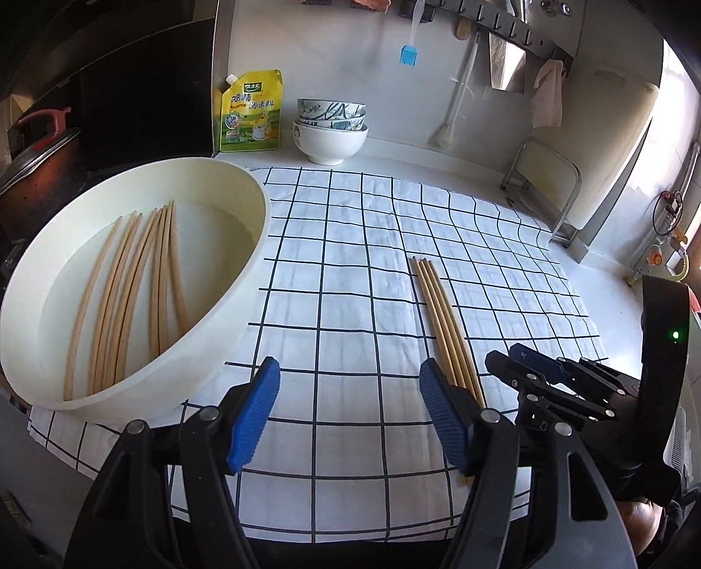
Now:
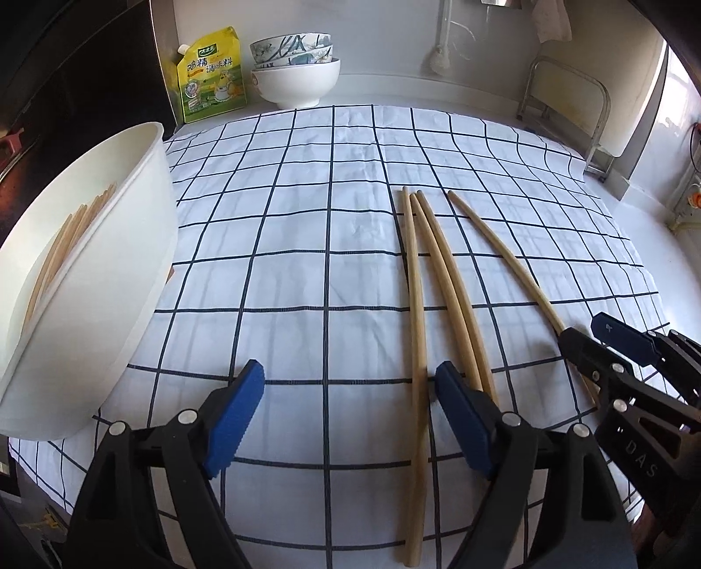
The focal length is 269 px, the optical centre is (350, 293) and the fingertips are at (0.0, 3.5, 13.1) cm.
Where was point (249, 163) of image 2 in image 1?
[298, 214]
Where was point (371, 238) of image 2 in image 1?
[397, 291]
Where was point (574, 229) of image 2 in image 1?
[532, 289]
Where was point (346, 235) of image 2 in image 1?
[382, 287]
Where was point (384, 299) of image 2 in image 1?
[408, 330]
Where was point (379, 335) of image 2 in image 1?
[407, 352]
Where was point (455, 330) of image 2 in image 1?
[440, 351]
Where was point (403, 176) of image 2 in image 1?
[414, 245]
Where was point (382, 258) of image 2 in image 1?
[405, 305]
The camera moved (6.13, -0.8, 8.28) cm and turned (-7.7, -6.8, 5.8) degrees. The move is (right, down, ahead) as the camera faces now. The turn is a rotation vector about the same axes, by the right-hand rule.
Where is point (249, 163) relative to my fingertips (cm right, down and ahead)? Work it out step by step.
In image 1: (298, 214)
Lens distortion: too large to triangulate
Estimated depth ≈ 23.0 cm
Right of the camera ≈ -10.0 cm
Down from the camera ≈ -12.9 cm
From the fingertips = (right, down, depth) - fingertips = (-10.0, -12.9, 23.0) - (0.0, 3.5, 13.1) = (-10.0, -16.4, 9.9) cm
If I closed now, would that point be between the fingertips? no
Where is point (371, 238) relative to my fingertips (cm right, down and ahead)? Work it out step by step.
In image 1: (397, 291)
Lens distortion: small
With the camera's turn undone = (397, 291) rotated by (7.7, 6.8, -5.8) degrees = (429, 247)
Parallax in x = 429 - 371 = 58 px
Pixels from centre = 429 - 350 = 79 px
Depth = (focal length · move right - pixels from centre · move ahead) / parallax = (269 · 6.13 - 79 · 8.28) / 58 = (1648.97 - 654.12) / 58 = 994.85 / 58 = 17.2 cm
Right of the camera = (x - centre x) · depth / focal length = (371 - 350) · 17.2 / 269 = 1.3 cm
Down from the camera = (y - centre y) · depth / focal length = (238 - 293) · 17.2 / 269 = -3.5 cm
From the fingertips = (right, down, depth) - fingertips = (1.3, -3.5, 17.2) - (0.0, 3.5, 13.1) = (1.3, -7.0, 4.1) cm
If I closed now, would that point be between the fingertips? no
